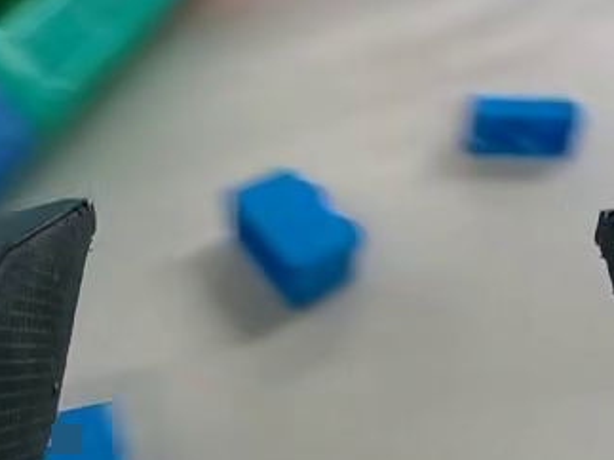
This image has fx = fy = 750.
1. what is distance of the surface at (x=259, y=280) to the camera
19.7 cm
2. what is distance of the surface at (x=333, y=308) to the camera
18.8 cm
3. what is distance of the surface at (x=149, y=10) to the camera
25.1 cm
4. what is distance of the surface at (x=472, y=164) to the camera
22.6 cm
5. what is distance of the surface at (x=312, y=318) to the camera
18.7 cm
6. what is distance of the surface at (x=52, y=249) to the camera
8.4 cm
